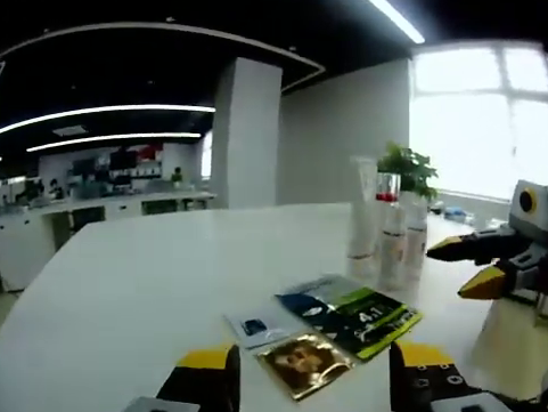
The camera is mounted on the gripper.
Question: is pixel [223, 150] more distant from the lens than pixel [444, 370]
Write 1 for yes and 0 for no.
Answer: 1

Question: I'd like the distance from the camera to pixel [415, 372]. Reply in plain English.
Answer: Pixel [415, 372] has a depth from the camera of 0.06 meters.

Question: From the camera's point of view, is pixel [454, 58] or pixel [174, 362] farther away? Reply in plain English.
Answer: Of pixel [174, 362] and pixel [454, 58], the one farther from the camera is pixel [454, 58].

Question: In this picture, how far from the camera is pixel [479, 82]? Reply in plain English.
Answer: The camera is separated from pixel [479, 82] by 1.54 meters.

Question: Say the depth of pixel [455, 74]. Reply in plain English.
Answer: Along the camera's viewing axis, pixel [455, 74] is 1.74 meters out.

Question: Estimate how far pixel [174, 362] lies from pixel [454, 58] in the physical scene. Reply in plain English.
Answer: distance from pixel [454, 58] to pixel [174, 362] is roughly 3.05 meters

